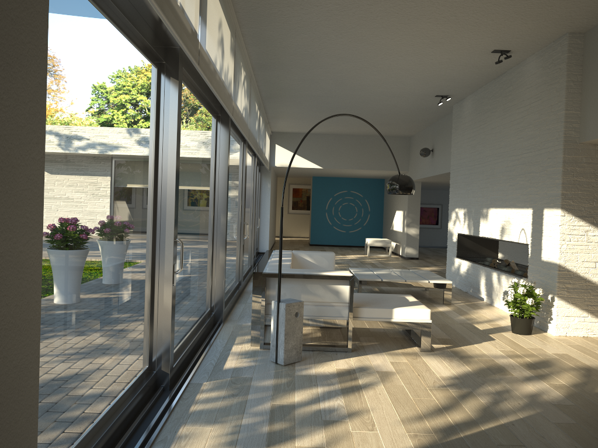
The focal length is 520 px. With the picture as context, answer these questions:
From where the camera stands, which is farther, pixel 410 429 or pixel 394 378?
pixel 394 378

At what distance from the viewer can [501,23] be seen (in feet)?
16.3

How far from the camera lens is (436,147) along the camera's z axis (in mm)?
10453

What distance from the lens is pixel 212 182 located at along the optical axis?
5121mm

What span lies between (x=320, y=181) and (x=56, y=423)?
14512 mm

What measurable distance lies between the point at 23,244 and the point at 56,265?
725mm

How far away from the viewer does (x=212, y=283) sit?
5.23 m

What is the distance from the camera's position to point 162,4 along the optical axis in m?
2.44

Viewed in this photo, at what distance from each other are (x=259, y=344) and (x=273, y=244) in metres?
11.1

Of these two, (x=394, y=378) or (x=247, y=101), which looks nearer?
(x=394, y=378)

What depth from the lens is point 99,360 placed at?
2468 mm

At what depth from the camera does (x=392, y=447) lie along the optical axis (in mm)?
2642

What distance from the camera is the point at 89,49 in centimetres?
222

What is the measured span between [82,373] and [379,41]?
4.64 meters

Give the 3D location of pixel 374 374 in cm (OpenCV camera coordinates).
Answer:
(55, 115, 379)

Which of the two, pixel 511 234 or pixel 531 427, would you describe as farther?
pixel 511 234

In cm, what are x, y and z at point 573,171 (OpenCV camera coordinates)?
(275, -46, 520)

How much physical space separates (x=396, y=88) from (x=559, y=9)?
3346 millimetres

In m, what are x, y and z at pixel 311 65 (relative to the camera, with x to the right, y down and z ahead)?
(0.16, -1.97, 6.71)

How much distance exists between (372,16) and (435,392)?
3426 millimetres

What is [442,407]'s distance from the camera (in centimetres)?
320

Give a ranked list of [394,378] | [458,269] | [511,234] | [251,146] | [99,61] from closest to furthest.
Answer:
[99,61] < [394,378] < [511,234] < [251,146] < [458,269]

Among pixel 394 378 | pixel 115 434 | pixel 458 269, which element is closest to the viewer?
pixel 115 434
